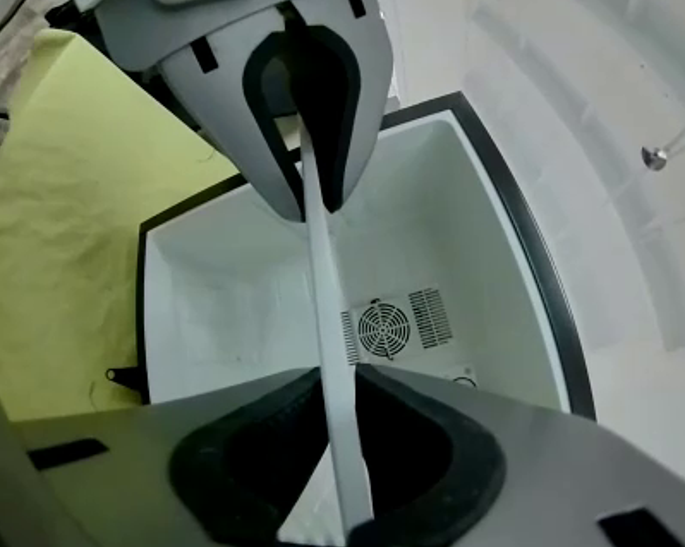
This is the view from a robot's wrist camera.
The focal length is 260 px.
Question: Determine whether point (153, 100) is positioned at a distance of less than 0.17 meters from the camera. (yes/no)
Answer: no

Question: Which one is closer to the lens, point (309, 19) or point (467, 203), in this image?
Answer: point (309, 19)

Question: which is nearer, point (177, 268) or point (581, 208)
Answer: point (177, 268)

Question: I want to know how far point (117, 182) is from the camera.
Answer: 0.312 meters

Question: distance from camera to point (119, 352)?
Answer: 0.276 meters

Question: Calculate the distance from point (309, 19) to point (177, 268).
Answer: 0.366 meters

